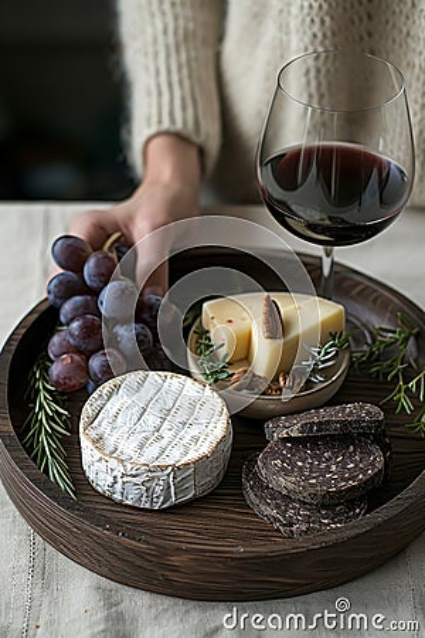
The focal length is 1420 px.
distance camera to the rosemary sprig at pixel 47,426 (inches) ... 39
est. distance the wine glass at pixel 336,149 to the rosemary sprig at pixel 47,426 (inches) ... 11
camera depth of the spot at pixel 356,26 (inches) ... 47
